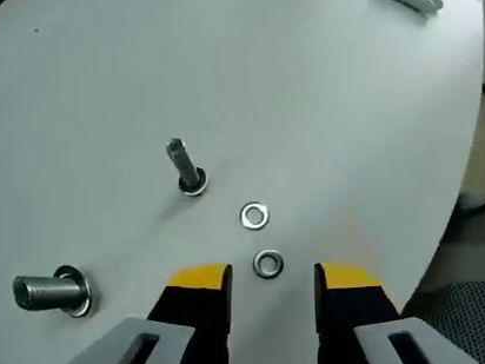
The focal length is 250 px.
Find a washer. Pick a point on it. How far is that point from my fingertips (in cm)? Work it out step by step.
Where the fingertips would meet: pixel (263, 251), depth ≈ 12.4 cm
Washer: pixel (267, 255), depth ≈ 15.5 cm
Forward = object depth - fingertip depth = 15.5 - 12.4 = 3.1 cm
Right of the fingertips ≈ 0.2 cm
Down from the fingertips ≈ 1.5 cm
Total distance = sqrt(forward^2 + right^2 + down^2) = sqrt(3.1^2 + 0.2^2 + 1.5^2) = 3.4 cm
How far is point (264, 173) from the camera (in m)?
0.180
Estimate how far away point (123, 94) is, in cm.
19.8
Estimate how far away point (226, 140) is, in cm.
18.9
